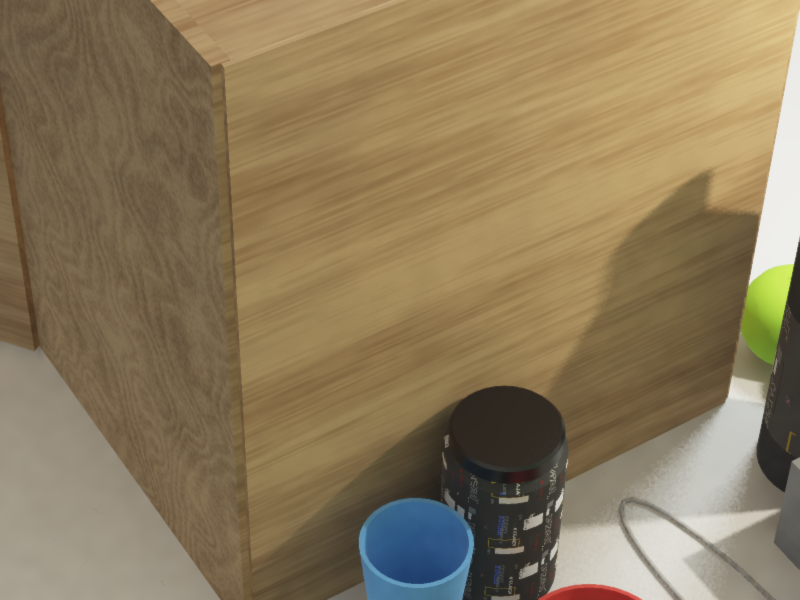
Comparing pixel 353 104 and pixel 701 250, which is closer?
pixel 353 104

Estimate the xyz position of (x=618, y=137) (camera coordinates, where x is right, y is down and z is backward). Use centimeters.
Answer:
(13.3, -9.9, -125.8)

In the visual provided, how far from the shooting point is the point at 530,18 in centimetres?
114.7

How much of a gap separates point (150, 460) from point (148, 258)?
214 millimetres

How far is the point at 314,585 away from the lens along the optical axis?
1374 mm

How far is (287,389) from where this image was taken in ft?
4.034

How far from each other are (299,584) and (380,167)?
0.340 metres

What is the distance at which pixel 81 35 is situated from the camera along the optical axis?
1198 millimetres

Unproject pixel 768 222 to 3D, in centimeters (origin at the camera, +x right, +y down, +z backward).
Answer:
(29.8, -6.3, -167.3)

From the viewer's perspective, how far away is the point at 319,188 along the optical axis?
1.136 meters

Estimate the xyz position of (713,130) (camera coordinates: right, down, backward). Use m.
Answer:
(0.199, -0.107, -1.309)

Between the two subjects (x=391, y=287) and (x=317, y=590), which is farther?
(x=317, y=590)

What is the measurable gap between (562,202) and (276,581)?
313 millimetres

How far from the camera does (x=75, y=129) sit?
4.189ft

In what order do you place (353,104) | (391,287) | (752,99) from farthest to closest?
(752,99) > (391,287) > (353,104)

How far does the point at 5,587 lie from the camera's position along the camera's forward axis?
1.397m

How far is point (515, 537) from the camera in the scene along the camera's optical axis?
1324 millimetres

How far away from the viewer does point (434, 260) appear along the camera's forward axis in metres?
1.232

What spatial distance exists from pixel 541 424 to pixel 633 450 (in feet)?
0.665

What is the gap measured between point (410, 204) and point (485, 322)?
0.458 ft

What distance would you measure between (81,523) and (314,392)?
10.82 inches

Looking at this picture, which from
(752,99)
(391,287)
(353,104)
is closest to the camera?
(353,104)
